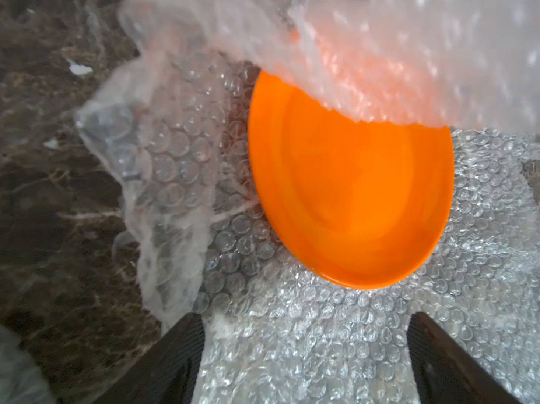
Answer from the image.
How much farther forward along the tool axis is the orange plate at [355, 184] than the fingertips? 7.6 centimeters
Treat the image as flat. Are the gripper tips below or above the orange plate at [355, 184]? below
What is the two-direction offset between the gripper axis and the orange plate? 3.2 centimeters right and 1.9 centimeters up
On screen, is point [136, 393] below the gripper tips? yes
